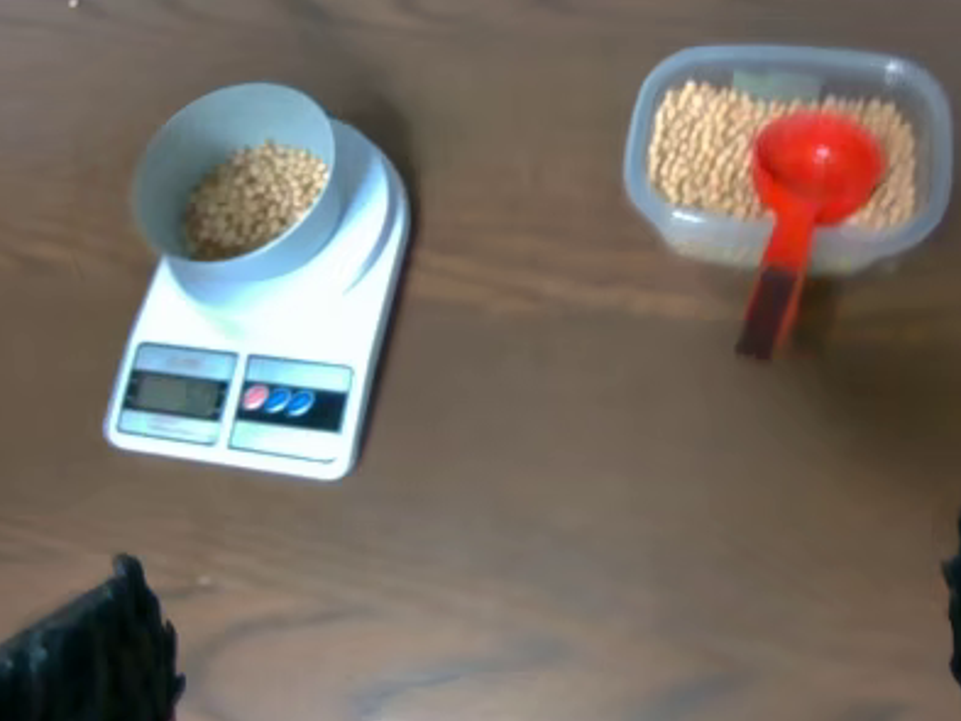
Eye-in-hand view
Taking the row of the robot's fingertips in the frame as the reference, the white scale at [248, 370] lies above it.
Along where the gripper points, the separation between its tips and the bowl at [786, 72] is 379 mm.
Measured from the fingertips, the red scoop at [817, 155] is 374 mm away.
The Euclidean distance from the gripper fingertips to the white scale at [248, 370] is 396 mm.
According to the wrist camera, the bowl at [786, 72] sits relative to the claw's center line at 18 mm up.
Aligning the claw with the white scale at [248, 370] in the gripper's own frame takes 165 mm to the left and 141 mm down.
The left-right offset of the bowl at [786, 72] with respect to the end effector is 137 mm to the right.
